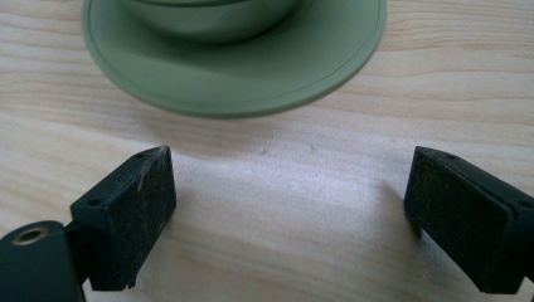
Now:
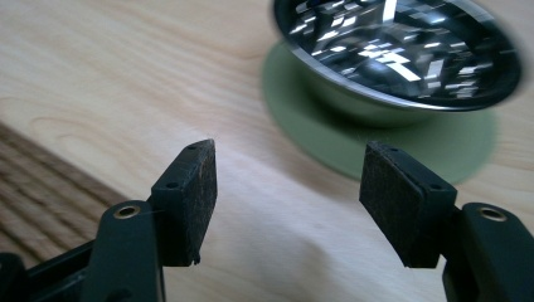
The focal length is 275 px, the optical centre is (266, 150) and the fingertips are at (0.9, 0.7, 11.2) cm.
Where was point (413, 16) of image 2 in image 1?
out of view
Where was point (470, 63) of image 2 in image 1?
out of view
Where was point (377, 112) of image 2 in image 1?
[221, 19]
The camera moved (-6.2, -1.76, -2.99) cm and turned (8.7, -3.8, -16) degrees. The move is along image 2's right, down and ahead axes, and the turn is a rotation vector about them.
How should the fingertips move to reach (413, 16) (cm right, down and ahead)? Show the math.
In image 1: out of view, so can't triangulate
Depth ~ 18.9 cm
Right of the camera = (x - centre x) * depth / focal length = (413 - 266) * 18.9 / 275 = 10.1 cm
Down from the camera = (y - centre y) * depth / focal length = (16 - 150) * 18.9 / 275 = -9.2 cm
From the fingertips = (right, down, depth) - fingertips = (10.1, -9.2, 18.9) - (0.9, 0.7, 11.2) = (9.2, -9.9, 7.7) cm
Between the fingers? no
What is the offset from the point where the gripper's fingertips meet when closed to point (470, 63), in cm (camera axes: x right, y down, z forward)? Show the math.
In image 1: out of view, so can't triangulate
Depth ~ 16.5 cm
Right of the camera ~ 12.4 cm
Down from the camera ~ -5.3 cm
From the fingertips = (right, down, depth) - fingertips = (12.4, -5.3, 16.5) - (0.9, 0.7, 11.2) = (11.5, -6.0, 5.3) cm
Between the fingers? no
